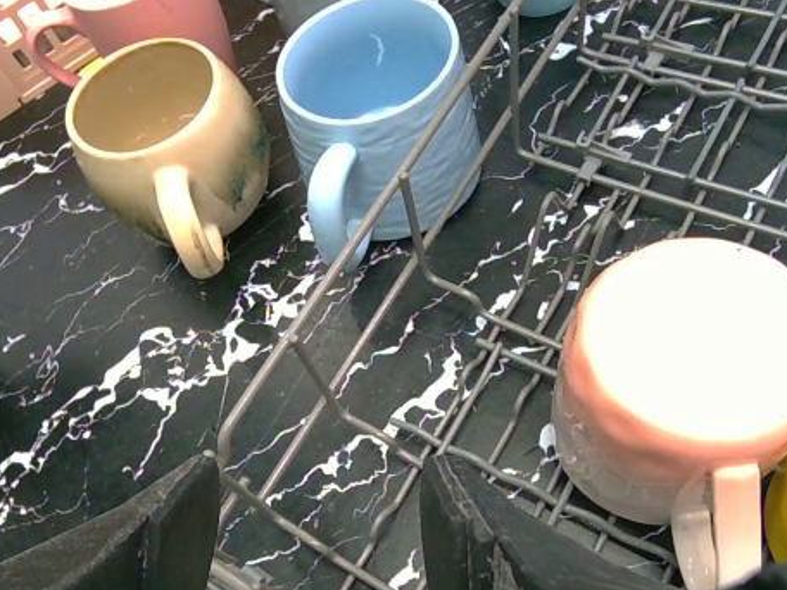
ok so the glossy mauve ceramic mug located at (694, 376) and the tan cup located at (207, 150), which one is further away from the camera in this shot The tan cup.
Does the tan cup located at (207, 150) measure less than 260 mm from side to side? Yes.
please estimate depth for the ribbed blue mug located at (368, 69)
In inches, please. Around 14.5 in.
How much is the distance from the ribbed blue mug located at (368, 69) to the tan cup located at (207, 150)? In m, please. Around 0.103 m.
